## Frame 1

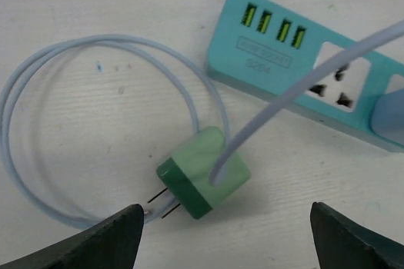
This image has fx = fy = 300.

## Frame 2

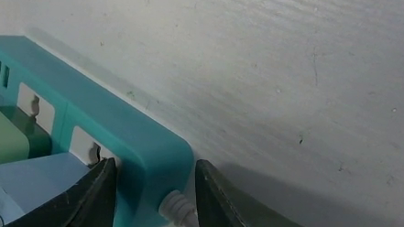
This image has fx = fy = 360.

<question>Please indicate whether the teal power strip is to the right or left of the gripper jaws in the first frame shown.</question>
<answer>right</answer>
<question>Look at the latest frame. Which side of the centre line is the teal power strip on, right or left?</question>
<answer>left</answer>
